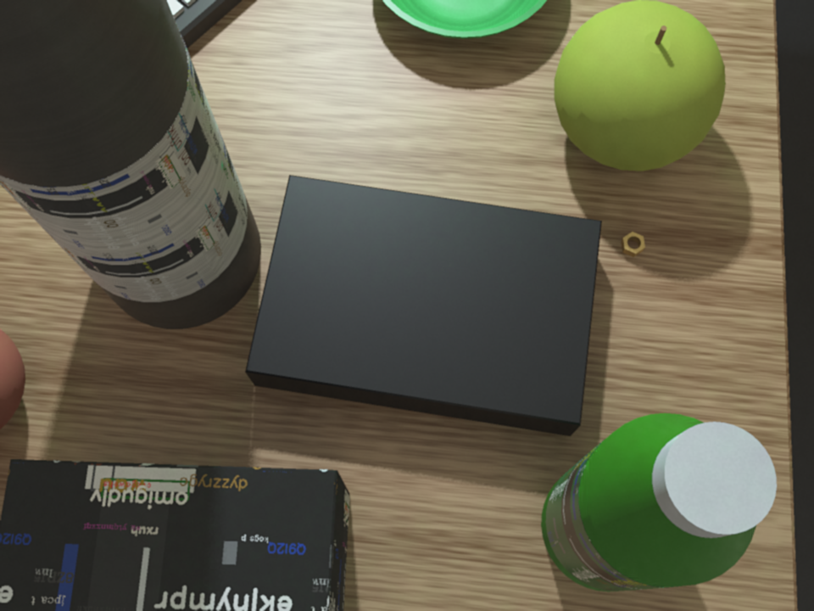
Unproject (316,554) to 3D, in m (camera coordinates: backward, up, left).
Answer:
(-0.318, -0.087, 0.031)

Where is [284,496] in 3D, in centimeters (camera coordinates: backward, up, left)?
(-32.4, -6.8, 4.4)

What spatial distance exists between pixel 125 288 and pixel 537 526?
0.200 m

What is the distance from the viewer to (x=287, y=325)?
1.289 feet

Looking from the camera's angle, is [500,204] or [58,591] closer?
[58,591]

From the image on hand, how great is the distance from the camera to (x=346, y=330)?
0.392 m

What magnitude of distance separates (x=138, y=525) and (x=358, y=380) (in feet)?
0.354

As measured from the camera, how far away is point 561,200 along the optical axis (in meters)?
0.441

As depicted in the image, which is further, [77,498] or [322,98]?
[322,98]

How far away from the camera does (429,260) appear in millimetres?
402

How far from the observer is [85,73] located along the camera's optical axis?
24.1 cm

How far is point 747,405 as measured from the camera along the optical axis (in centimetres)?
40.9

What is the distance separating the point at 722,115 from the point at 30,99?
33.7 centimetres

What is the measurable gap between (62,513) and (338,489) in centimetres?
9.8

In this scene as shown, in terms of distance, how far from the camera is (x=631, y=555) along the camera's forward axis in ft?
0.915

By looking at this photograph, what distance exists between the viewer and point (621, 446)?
286 mm

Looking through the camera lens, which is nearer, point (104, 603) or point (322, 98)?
point (104, 603)
